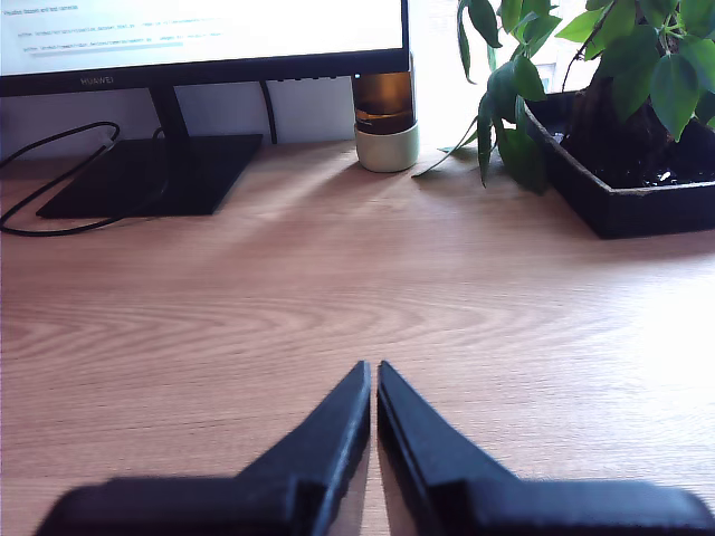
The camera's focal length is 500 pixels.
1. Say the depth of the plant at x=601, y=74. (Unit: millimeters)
372 millimeters
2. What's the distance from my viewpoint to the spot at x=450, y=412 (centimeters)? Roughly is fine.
26 centimeters
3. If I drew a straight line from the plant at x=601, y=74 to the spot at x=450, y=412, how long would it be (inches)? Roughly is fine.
11 inches
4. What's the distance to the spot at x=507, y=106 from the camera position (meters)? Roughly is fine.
0.43 meters
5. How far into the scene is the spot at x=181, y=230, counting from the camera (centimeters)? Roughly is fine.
44 centimeters
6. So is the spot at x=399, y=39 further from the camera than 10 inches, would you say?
yes
